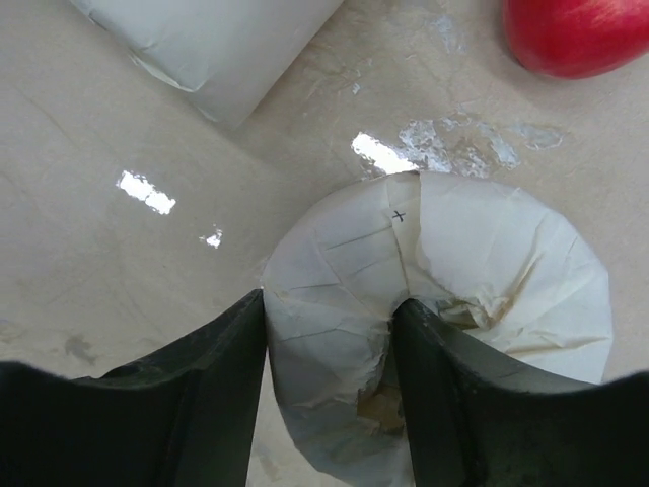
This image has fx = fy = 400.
**Question:** If a laser pointer's dot moved from the bare white roll seen at (224, 51) to the red apple on a screen displaying this picture, would it travel left or right?
Options: left | right
**Answer:** right

**Question:** To have a horizontal scan of the image reach the cream-wrapped roll seen at (472, 248) before the red apple, should it begin at the right or left edge?
Options: right | left
**Answer:** left

**Question:** If a robot asked for the rightmost of the cream-wrapped roll seen at (472, 248) and the bare white roll seen at (224, 51) picked the cream-wrapped roll seen at (472, 248), did it make a mistake?
Options: yes | no
**Answer:** no

